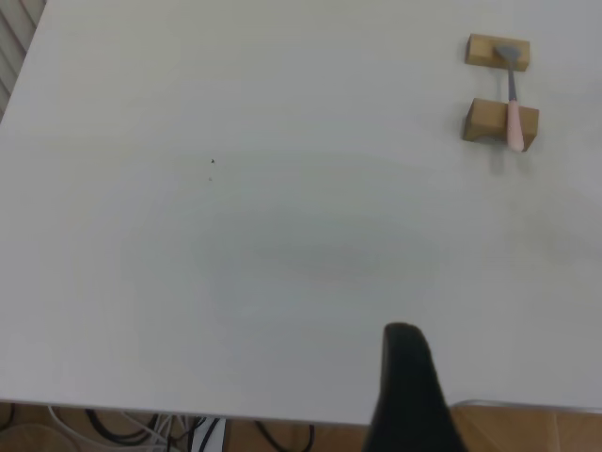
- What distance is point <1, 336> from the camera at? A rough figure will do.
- Point <1, 336> sits about 48cm away.
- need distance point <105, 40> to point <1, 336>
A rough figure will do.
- Straight line: 34cm.
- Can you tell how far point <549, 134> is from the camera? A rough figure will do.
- Estimated at 58cm.
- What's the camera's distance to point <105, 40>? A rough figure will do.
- Depth: 64cm.
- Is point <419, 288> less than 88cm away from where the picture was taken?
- Yes
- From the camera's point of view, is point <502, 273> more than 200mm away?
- Yes
